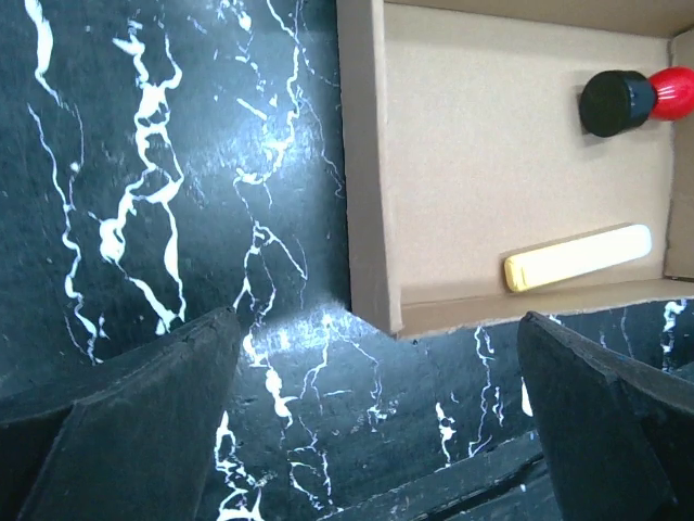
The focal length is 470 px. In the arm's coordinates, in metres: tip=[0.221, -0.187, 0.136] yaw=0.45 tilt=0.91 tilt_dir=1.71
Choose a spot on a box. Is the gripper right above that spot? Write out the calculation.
Box: at (483, 179)
Spot straight below the gripper: (299, 290)
Error right in the image ≈ 0.116 m
Error up in the image ≈ 0.067 m
Image right, in the arm's axes = (cos(yaw), sin(yaw)) = (cos(0.45), sin(0.45)) = (0.900, 0.435)
Image up, in the arm's axes = (-sin(yaw), cos(yaw)) = (-0.435, 0.900)
Move = error right × image right + error up × image up = 0.116 × (0.900, 0.435) + 0.067 × (-0.435, 0.900) = (0.075, 0.111) m
New position = tip + move = (0.221, -0.187) + (0.075, 0.111) = (0.296, -0.076) m
Length of the move = √(0.075² + 0.111²) = 0.134 m
Lined up (within 0.02 m)? 0.134 ≥ 0.02, so no
